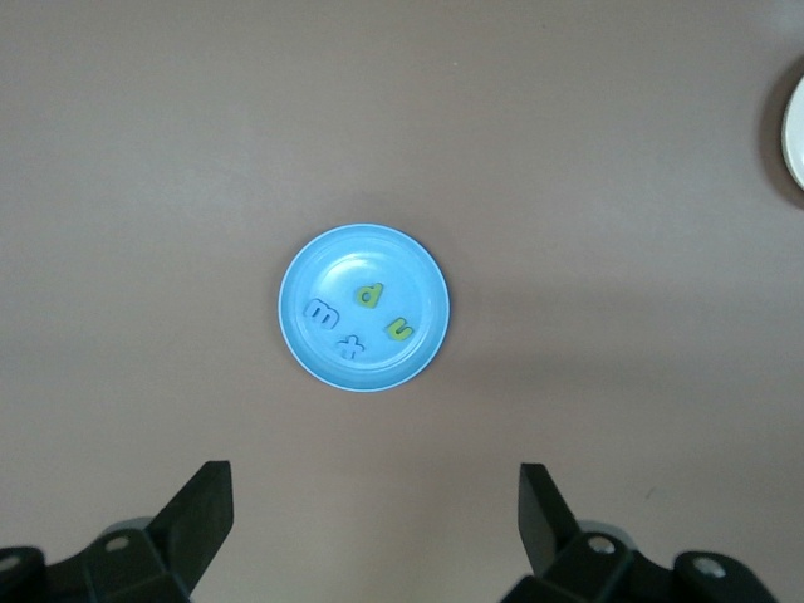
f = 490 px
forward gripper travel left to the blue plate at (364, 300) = 43.0 cm.
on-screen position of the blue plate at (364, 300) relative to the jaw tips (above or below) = Above.
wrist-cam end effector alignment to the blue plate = 4.0 cm left; 3.2 cm up.
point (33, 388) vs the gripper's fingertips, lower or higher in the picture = Higher.
